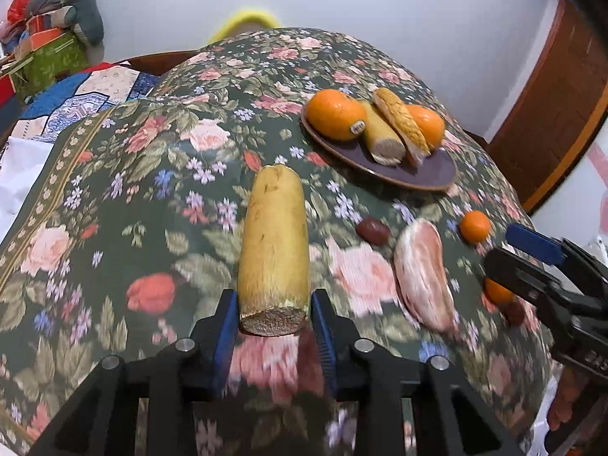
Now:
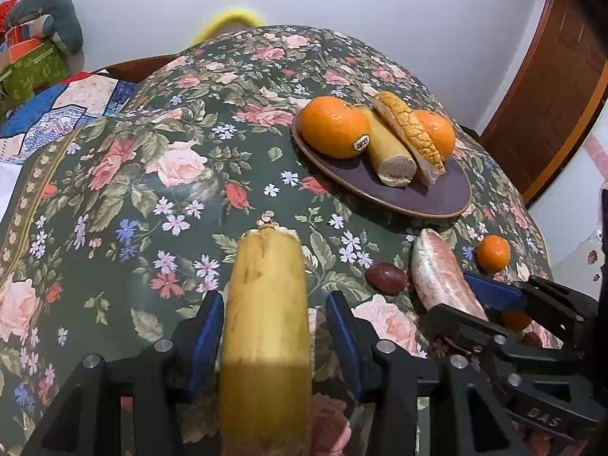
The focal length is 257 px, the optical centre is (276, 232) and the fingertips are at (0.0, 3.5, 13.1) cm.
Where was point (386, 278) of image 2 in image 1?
[373, 229]
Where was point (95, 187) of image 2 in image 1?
[133, 150]
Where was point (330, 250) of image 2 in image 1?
[326, 206]
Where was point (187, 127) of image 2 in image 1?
[213, 108]
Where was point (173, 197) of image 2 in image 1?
[202, 158]
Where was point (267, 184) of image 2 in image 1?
[278, 155]
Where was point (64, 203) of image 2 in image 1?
[100, 166]
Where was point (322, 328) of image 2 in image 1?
[317, 260]
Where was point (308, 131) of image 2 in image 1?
[313, 116]
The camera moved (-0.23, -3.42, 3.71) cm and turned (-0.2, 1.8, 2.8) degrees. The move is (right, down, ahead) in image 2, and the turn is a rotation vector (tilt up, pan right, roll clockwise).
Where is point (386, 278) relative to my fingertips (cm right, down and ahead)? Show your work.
Same point in image 1: (373, 229)
Lens distortion: too large to triangulate
Estimated depth ≈ 14.2 cm
Right of the camera ≈ 6.6 cm
Down from the camera ≈ 2.7 cm
From the fingertips = (right, down, depth) − fingertips = (6.6, 2.7, 14.2) − (0.0, 3.5, 13.1) = (6.6, -0.8, 1.1) cm
Between the fingers? no
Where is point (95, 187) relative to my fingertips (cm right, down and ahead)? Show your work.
Same point in image 1: (133, 150)
Lens distortion: too large to triangulate
Estimated depth ≈ 16.0 cm
Right of the camera ≈ -14.0 cm
Down from the camera ≈ -3.5 cm
From the fingertips = (right, down, depth) − fingertips = (-14.0, -3.5, 16.0) − (0.0, 3.5, 13.1) = (-14.0, -7.0, 2.9) cm
Between the fingers? no
